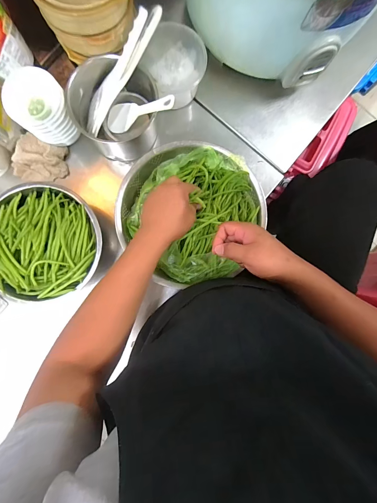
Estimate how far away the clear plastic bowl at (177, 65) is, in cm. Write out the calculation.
Endpoints: (192, 29), (158, 97)
Real span ≈ 16.6 cm
Span in the image = √((192 − 158)² + (97 − 29)²) = 76 px
Focal length ≈ 260 px
Depth = focal length × real span / span in the image = 260 × 16.6 / 76 = 56.8 cm
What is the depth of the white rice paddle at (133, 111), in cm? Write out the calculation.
Endpoints: (107, 119), (172, 108)
Real span ≈ 13.5 cm
Span in the image = √((172 − 107)² + (119 − 108)²) = 66 px
Depth = focal length × real span / span in the image = 260 × 13.5 / 66 = 53.2 cm
